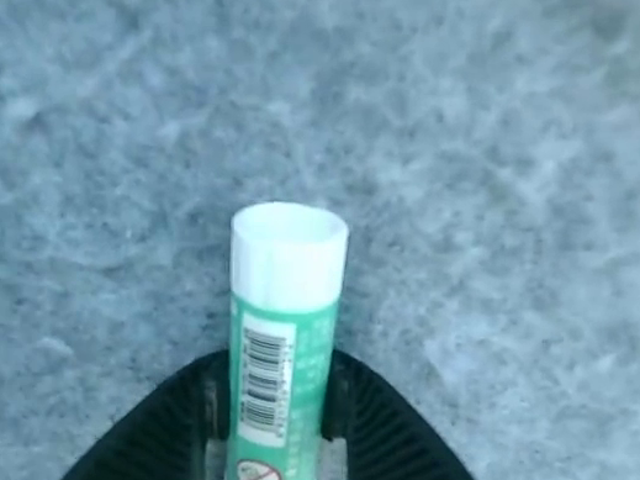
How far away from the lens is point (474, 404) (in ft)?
0.388

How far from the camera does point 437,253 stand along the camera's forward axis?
103 millimetres

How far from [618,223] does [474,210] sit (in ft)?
0.084

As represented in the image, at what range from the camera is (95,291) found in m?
0.107

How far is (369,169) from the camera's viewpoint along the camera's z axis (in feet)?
0.314

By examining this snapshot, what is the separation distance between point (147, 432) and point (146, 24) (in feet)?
0.217

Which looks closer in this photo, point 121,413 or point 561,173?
point 561,173

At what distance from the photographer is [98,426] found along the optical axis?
0.402 ft

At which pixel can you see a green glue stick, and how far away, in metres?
(283,337), 0.095 metres

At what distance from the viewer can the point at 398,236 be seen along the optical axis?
0.101 metres

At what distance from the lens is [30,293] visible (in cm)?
10.7

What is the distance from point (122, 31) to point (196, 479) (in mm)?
72

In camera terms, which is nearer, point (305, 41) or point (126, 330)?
point (305, 41)

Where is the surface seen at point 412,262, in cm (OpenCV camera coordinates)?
(1.7, 0.4, 10.3)

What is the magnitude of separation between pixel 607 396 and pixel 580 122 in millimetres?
60

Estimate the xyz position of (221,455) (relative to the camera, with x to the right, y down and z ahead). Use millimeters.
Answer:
(-22, 48, 122)

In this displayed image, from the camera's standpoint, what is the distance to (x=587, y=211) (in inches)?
3.90
